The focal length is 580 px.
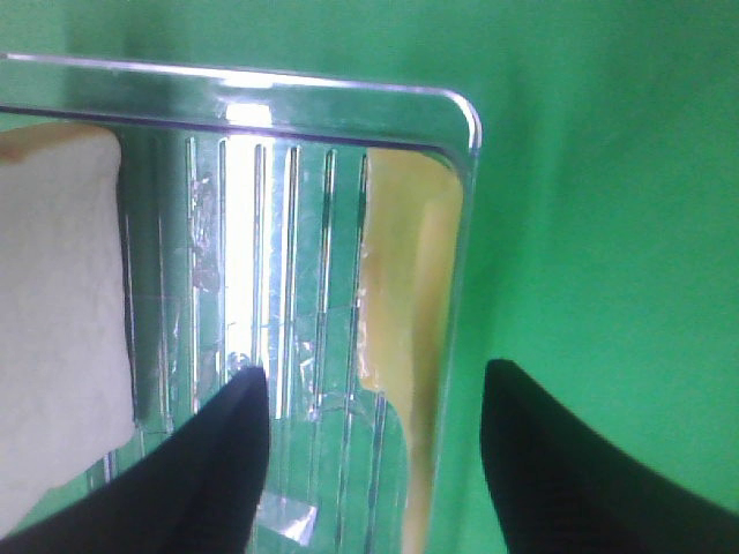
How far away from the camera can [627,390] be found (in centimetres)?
18.8

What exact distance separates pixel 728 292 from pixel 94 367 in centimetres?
18.9

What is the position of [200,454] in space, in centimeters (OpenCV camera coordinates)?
(-2.4, 2.8, 8.3)

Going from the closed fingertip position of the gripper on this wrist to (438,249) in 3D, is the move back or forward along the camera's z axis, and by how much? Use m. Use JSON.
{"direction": "forward", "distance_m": 0.030}

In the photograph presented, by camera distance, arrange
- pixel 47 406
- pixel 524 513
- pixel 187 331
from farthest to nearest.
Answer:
pixel 187 331, pixel 47 406, pixel 524 513

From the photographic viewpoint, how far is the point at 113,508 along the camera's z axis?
0.231 feet

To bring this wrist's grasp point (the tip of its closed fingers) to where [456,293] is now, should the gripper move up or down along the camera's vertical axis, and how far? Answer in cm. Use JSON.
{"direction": "up", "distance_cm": 2.0}

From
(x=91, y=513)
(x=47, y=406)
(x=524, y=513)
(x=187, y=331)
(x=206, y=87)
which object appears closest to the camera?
(x=91, y=513)

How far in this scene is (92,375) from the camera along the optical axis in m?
0.168

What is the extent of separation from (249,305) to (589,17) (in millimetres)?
133

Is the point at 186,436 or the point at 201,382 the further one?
the point at 201,382

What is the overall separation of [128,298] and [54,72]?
0.073 meters

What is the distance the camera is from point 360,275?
0.185 m

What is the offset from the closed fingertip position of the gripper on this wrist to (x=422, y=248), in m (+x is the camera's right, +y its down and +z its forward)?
(0.014, -0.033, 0.035)

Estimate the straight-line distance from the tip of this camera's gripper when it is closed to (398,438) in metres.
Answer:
0.088

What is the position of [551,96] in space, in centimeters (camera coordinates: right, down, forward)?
(5.1, -4.5, 16.4)

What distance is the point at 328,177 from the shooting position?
0.177 metres

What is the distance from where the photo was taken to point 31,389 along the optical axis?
0.144 m

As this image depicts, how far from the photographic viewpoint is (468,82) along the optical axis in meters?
0.166

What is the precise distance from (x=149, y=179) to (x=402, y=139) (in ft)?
0.264

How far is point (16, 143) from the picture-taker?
14.7 cm

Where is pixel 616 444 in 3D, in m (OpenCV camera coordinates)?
(0.082, 0.063, 0.194)

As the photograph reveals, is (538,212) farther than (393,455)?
No

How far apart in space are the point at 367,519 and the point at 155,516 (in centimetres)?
16.2

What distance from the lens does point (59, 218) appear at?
149mm

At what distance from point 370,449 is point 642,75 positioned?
14.6cm

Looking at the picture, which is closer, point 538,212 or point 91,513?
point 91,513
